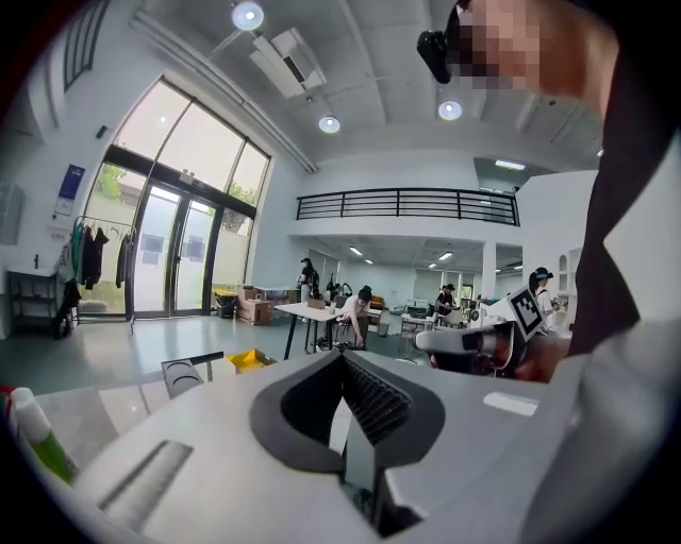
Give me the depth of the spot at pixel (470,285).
~6.33 metres.

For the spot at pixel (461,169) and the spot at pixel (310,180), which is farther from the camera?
The spot at pixel (310,180).

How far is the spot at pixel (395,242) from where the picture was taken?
~4.65 metres.

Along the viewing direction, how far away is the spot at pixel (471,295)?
~6.25 metres.

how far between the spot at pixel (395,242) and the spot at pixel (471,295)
~5.19 metres.

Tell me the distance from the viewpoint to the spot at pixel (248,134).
~2.94 metres.

